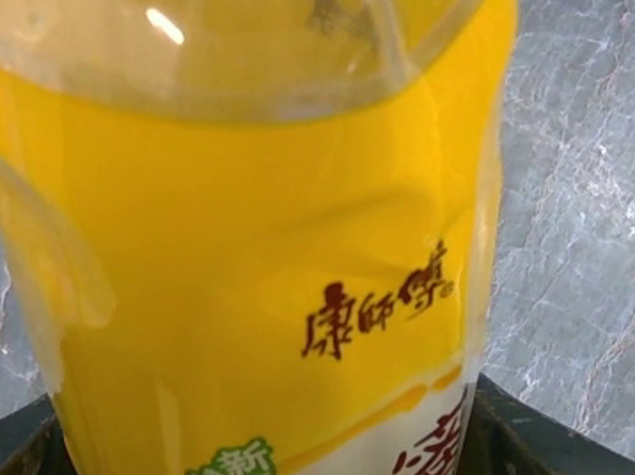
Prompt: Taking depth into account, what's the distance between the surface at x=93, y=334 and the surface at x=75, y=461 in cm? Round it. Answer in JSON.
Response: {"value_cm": 3}

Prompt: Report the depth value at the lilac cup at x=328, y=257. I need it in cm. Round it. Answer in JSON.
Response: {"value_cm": null}

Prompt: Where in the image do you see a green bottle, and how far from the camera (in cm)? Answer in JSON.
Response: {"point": null, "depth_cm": null}

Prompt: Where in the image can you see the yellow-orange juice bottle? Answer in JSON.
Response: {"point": [242, 288]}

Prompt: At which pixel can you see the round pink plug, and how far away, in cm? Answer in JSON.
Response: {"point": null, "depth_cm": null}

